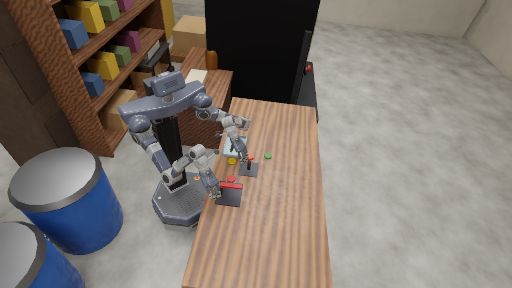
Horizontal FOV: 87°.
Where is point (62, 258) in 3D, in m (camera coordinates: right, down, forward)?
(-1.239, 0.733, 1.733)

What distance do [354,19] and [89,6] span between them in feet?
18.252

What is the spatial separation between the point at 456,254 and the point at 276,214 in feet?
6.281

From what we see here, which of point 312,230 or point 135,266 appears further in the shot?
point 135,266

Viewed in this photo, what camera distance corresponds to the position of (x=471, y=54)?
18.406 feet

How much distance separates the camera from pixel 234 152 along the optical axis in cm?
204.0

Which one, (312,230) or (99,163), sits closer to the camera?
(312,230)

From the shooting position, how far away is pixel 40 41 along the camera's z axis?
200.6 cm

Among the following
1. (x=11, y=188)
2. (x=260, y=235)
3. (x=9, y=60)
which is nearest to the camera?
(x=260, y=235)

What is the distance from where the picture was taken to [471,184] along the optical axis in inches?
120.17

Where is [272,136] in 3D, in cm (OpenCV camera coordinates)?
(13.4, -6.1, 220.5)

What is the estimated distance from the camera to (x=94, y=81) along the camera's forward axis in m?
2.485

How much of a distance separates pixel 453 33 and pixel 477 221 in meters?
5.287

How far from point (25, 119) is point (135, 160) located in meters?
0.990

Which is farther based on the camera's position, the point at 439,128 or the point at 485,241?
the point at 439,128

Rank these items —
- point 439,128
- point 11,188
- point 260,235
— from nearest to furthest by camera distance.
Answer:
point 260,235
point 11,188
point 439,128

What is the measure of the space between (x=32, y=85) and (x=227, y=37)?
68.98 inches

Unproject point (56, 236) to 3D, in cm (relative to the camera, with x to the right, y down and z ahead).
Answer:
(-141.1, 65.4, 191.4)

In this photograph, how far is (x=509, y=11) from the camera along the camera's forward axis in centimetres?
514.0

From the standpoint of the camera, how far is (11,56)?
191.2cm

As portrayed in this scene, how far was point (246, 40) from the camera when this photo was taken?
2851 mm

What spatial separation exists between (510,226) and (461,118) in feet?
5.876

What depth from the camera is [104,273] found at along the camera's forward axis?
6.839 ft
